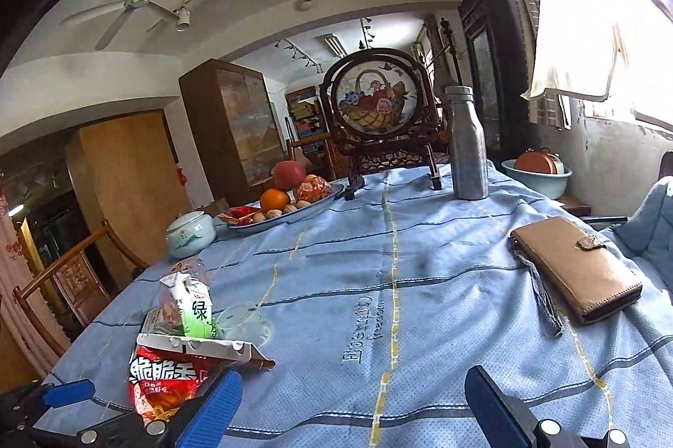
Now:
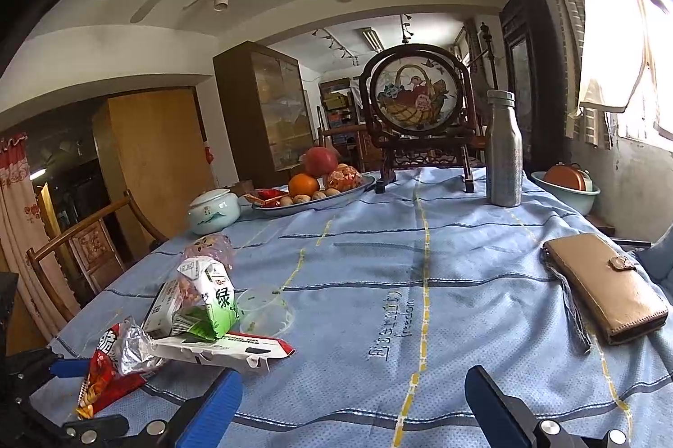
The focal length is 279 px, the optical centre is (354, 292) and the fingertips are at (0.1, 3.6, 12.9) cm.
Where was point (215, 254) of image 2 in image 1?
[194, 275]
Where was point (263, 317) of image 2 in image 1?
[243, 333]
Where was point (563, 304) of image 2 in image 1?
[532, 290]
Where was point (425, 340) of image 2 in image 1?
[395, 340]
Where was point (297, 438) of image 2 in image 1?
[280, 443]
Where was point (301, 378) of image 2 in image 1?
[282, 387]
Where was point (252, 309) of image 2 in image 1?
[232, 327]
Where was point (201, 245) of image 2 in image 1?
[178, 270]
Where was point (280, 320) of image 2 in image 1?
[259, 335]
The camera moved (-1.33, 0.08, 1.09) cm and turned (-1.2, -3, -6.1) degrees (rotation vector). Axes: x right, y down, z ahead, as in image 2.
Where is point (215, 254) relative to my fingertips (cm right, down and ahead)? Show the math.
Same point in image 1: (194, 275)
Lens distortion: too large to triangulate
Depth ≈ 28.3 cm
Right of the camera ≈ -15.6 cm
Down from the camera ≈ -4.2 cm
From the fingertips = (right, down, depth) − fingertips = (-15.6, -4.2, 28.3) − (0.1, 3.6, 12.9) = (-15.7, -7.8, 15.4) cm
Between the fingers? no
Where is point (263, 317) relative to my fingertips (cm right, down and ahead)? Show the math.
Same point in image 1: (243, 333)
Lens distortion: small
Without the rotation = (243, 333) rotated by (1.2, 3, 6.1) degrees = (256, 315)
Shift in x = 256 − 263 = -7 px, too small to triangulate
Depth ≈ 23.0 cm
Right of the camera ≈ -7.9 cm
Down from the camera ≈ 2.2 cm
From the fingertips = (right, down, depth) − fingertips = (-7.9, 2.2, 23.0) − (0.1, 3.6, 12.9) = (-8.0, -1.4, 10.1) cm
Between the fingers? no
